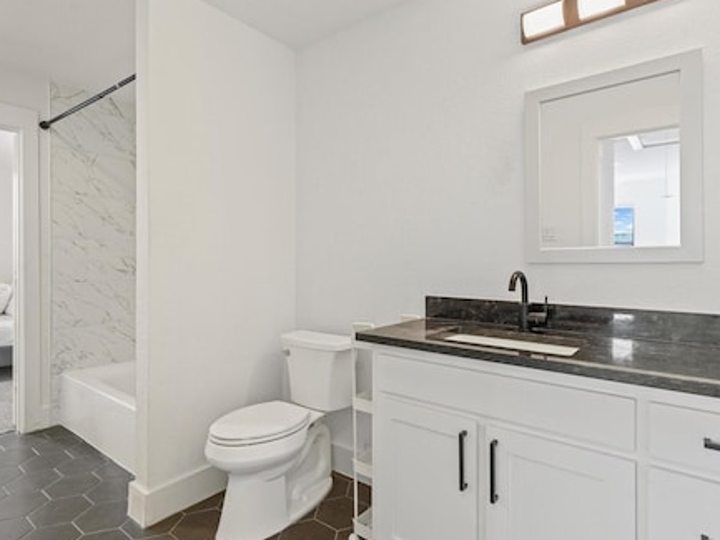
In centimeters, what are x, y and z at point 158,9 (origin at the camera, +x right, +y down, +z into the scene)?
(-94, -122, 198)

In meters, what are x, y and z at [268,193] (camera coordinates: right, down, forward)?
(-0.55, -0.45, 2.55)

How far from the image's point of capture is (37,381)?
9.57 ft

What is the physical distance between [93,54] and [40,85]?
63cm

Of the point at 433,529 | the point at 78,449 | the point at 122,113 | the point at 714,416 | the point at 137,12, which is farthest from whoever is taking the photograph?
the point at 122,113

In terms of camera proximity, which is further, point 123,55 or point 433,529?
point 123,55

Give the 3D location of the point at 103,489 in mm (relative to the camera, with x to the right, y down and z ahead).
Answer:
(-1335, 1139, 2213)

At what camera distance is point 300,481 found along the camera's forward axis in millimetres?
2173

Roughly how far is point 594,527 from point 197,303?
1.82 m

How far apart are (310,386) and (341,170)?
1.20 metres

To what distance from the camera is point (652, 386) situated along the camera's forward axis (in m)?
1.14

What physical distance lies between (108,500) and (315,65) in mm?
2606

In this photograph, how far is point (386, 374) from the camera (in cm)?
164

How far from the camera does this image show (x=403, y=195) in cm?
224

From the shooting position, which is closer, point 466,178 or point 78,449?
point 466,178

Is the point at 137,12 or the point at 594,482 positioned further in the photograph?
the point at 137,12

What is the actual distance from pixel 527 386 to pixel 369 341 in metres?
0.57

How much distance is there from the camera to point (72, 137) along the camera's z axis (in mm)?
3125

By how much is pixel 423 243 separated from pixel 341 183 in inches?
24.8

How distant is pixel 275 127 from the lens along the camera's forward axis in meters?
2.59

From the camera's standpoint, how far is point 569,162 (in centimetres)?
180

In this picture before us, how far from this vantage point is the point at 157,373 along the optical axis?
1994 millimetres

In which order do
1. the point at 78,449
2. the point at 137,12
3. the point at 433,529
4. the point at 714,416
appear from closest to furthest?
the point at 714,416 < the point at 433,529 < the point at 137,12 < the point at 78,449
